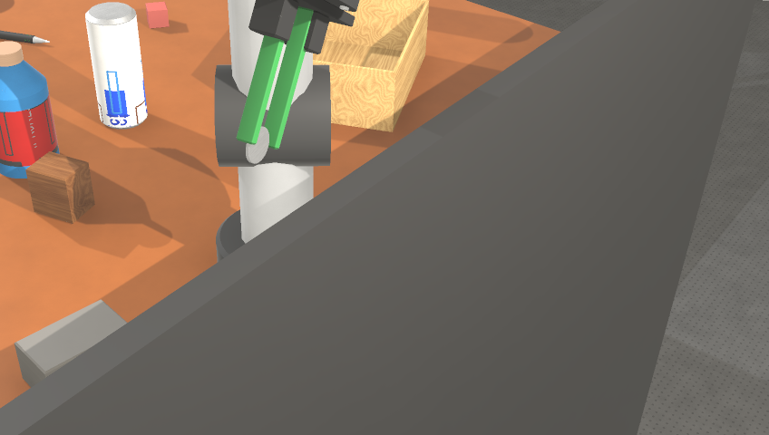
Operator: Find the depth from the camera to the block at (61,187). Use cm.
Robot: 96.2 cm
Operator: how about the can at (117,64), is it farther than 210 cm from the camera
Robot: no
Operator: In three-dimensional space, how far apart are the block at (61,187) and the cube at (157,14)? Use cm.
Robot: 44.5 cm
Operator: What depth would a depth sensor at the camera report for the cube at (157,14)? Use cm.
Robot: 133.6 cm
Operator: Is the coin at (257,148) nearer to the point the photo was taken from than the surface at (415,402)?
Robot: yes
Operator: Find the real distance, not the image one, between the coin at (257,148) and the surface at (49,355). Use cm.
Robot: 35.8 cm
